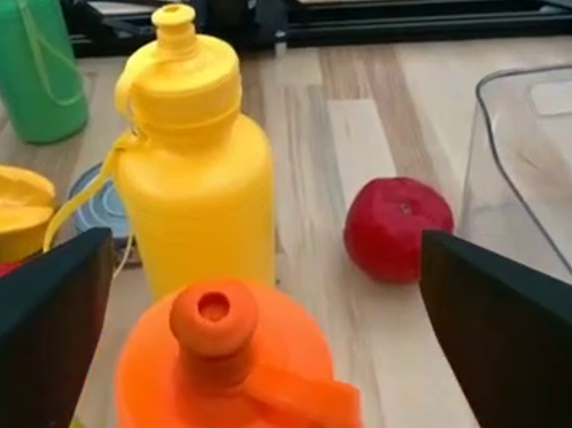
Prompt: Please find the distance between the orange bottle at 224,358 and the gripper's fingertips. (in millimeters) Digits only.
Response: 24

